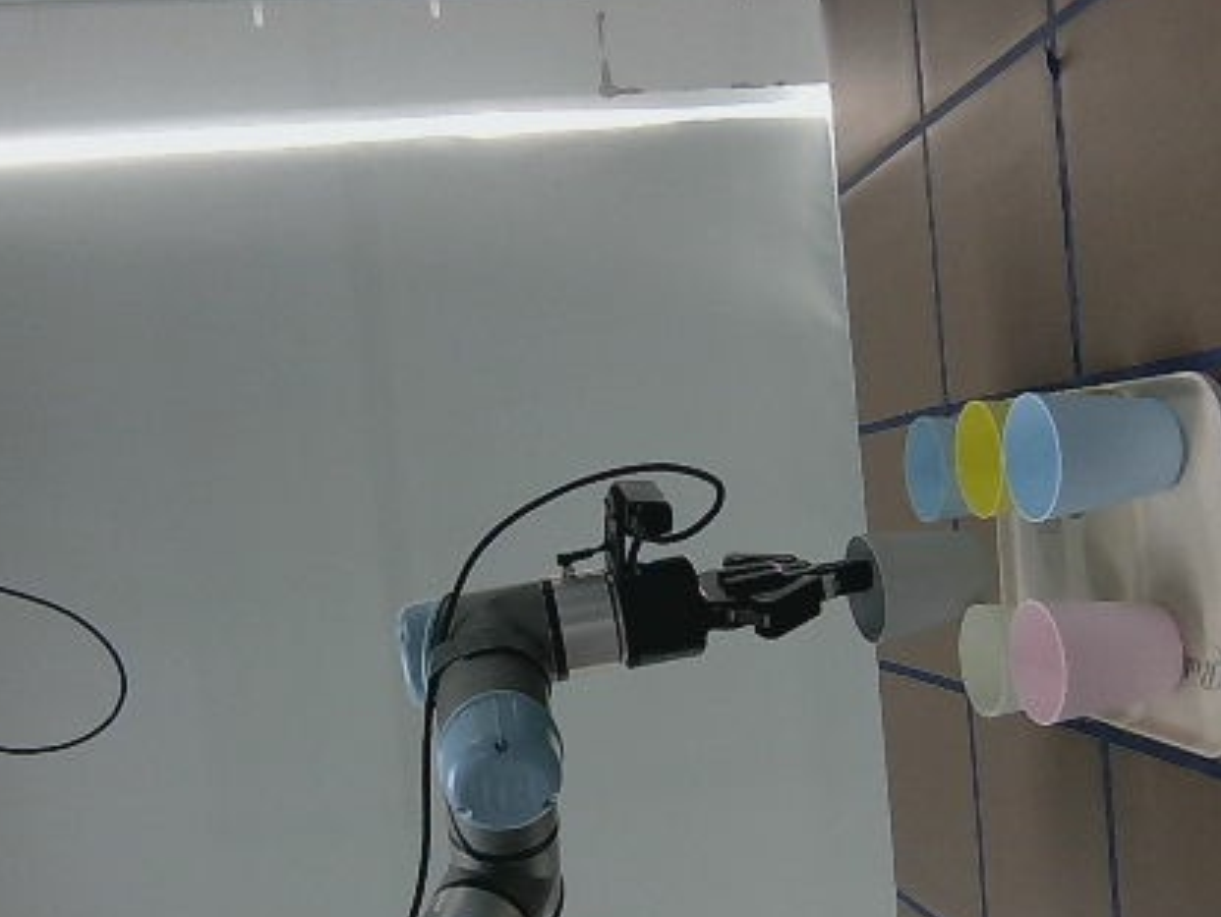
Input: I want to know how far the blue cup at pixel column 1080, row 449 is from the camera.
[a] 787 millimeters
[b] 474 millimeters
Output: [a]
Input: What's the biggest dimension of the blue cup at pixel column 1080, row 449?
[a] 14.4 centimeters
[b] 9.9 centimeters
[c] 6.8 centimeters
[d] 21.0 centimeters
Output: [b]
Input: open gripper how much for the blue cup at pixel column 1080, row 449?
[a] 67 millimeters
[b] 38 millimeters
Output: [a]
